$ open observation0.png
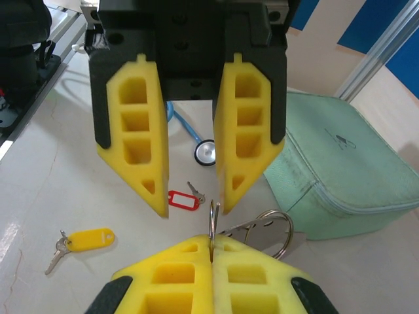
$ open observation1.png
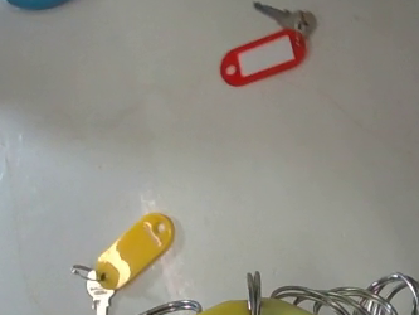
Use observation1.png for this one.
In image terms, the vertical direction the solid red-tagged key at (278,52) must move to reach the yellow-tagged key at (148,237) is down.
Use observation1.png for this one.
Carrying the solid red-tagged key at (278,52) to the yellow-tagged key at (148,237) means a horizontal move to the left in the frame.
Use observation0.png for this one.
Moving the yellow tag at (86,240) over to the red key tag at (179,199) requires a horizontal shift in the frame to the right.
